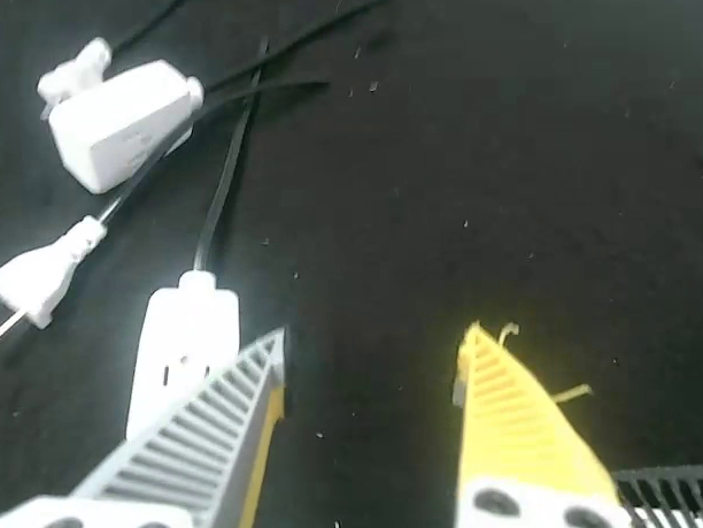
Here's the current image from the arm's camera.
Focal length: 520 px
Operator: Say whether the point at (347, 498) is located less than 9.4 centimeters from the camera that shot this.
Robot: no
Operator: Along the camera's optical axis, how much farther is the point at (236, 299) than the point at (40, 514)?
Robot: 11.3 centimeters
Operator: Looking from the camera, how much further away is the point at (527, 221) than the flat white outlet socket at pixel (183, 336)?
Robot: 7.5 centimeters
Operator: Identify whichever of the point at (456, 138) and the white rectangular block at pixel (117, 123) lies farther from the camera.
Robot: the point at (456, 138)
